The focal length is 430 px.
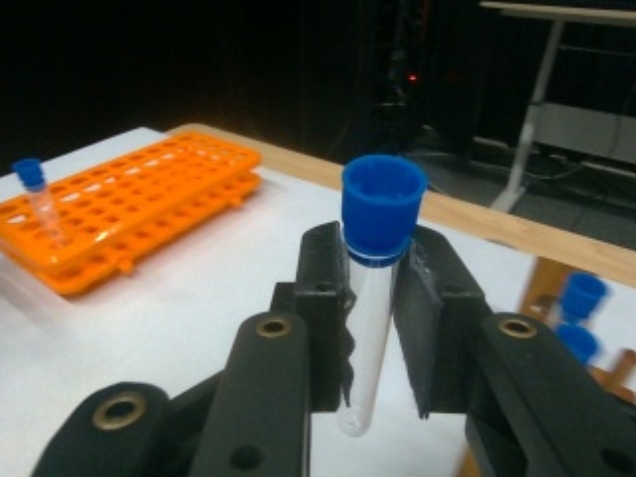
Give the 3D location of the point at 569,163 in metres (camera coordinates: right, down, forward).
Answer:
(1.130, -0.335, 1.905)

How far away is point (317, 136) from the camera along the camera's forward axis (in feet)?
5.48

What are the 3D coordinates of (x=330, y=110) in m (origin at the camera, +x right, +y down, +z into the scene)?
(0.049, -0.476, 1.601)

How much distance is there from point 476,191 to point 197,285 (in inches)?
63.60

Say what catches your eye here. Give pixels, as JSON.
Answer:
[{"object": "blue-capped tube", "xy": [370, 299]}]

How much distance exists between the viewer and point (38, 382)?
0.29 m

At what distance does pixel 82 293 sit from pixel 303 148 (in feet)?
4.64

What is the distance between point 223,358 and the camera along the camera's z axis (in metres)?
0.31

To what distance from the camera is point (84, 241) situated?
344 millimetres

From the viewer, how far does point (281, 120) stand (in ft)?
5.51

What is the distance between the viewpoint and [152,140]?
634mm

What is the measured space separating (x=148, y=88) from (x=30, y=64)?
380 millimetres

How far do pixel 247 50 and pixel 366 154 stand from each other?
0.60 meters

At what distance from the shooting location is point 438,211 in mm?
505

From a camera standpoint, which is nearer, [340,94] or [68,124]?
[68,124]

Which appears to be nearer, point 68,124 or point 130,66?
point 68,124

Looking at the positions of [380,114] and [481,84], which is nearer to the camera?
[481,84]

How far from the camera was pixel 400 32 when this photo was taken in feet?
6.23
